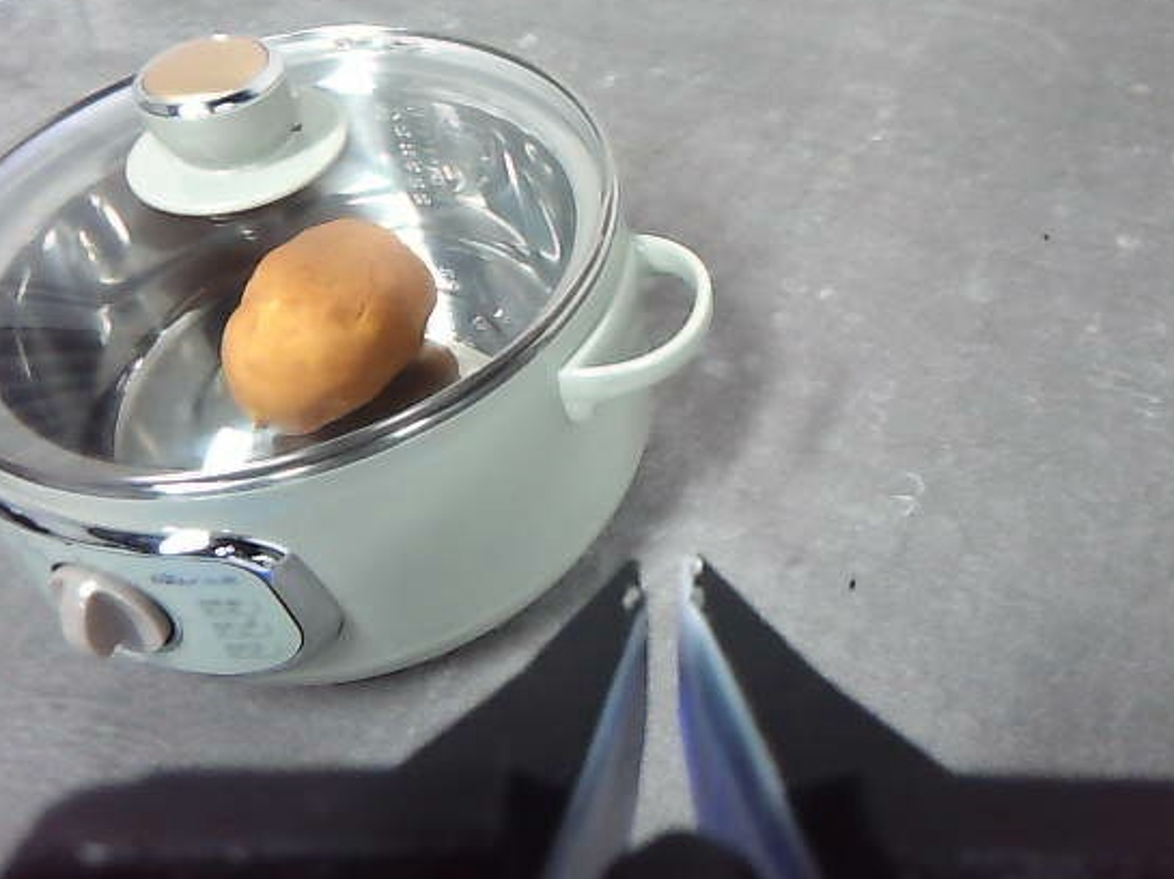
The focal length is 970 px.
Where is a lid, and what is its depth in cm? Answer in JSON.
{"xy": [100, 296], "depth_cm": 38.0}
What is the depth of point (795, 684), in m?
0.10
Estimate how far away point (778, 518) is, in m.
0.41
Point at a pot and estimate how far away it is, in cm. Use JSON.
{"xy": [190, 539], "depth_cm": 27.4}
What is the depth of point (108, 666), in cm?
37.9
